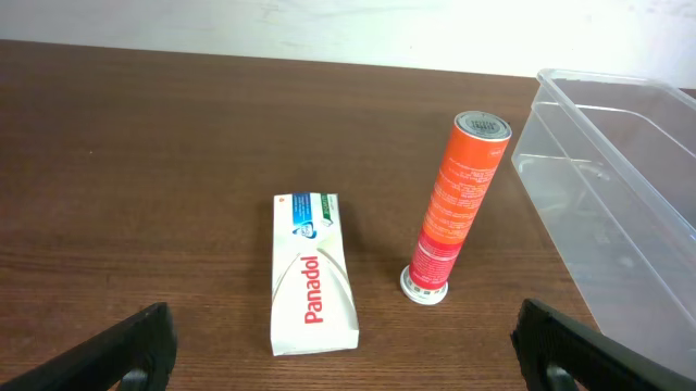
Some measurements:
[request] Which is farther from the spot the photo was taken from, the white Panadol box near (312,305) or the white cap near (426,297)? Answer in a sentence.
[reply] Of the two, the white Panadol box near (312,305) and the white cap near (426,297), the farther is the white cap.
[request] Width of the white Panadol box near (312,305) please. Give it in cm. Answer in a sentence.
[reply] Side to side, the width of the white Panadol box near (312,305) is about 4.7cm.
